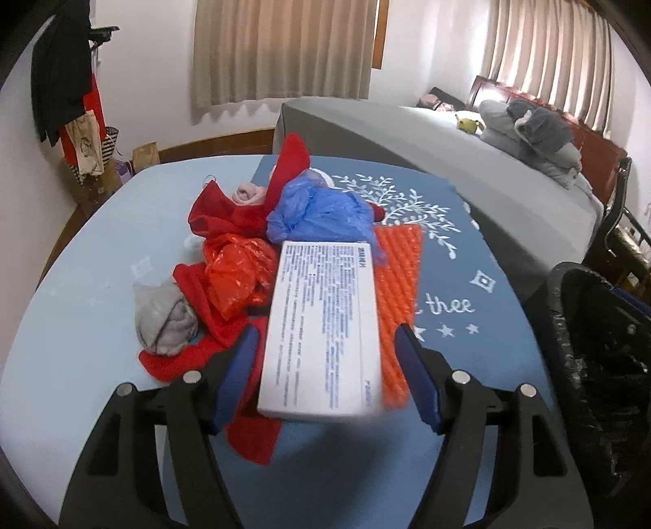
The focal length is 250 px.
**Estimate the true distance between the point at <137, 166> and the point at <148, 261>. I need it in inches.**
about 76.5 inches

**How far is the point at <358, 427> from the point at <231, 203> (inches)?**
about 6.9 inches

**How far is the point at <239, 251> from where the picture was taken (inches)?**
about 6.0 inches

